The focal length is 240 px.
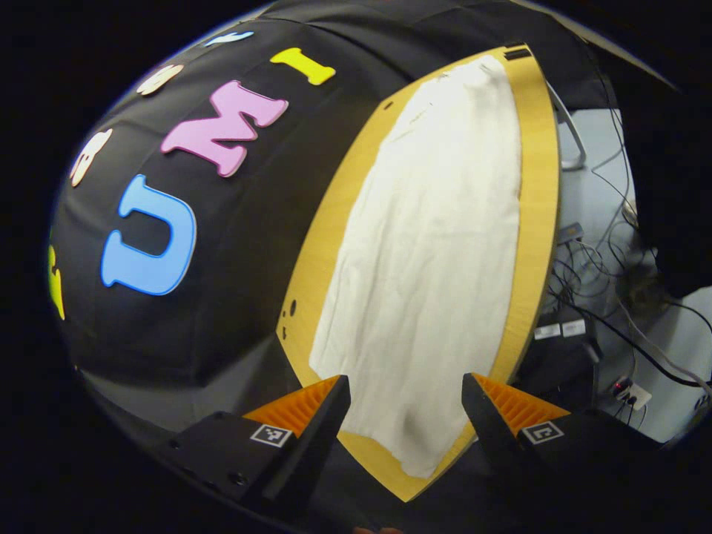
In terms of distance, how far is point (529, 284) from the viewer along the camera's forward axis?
0.538 ft

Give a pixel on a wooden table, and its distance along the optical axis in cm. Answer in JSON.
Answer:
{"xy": [533, 222], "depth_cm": 17.4}

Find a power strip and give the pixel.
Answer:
(640, 396)

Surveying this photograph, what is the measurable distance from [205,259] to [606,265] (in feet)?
4.986

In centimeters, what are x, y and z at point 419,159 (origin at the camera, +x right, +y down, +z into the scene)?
(10.1, -21.5, 36.4)

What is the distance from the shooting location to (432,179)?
0.315 meters

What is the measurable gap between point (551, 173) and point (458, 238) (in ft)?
0.447

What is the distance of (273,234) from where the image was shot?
0.768 meters

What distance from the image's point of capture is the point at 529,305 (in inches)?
6.21

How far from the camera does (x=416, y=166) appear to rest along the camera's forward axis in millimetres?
362

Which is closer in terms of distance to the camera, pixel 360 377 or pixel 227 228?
pixel 360 377

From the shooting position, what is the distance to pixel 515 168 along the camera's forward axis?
19.9cm

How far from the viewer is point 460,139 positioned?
0.287 m

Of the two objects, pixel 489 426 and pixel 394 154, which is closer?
pixel 489 426

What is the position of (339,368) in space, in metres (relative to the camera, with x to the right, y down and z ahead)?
(-0.036, 0.195, 0.374)

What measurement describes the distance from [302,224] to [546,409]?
844 mm

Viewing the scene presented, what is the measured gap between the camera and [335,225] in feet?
2.035

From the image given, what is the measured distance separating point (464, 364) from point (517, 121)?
0.352 m

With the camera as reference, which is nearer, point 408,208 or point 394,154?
point 408,208
